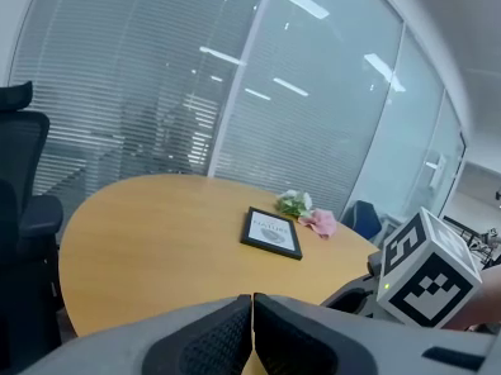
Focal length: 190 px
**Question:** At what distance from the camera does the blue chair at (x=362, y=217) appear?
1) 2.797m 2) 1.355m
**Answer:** 2

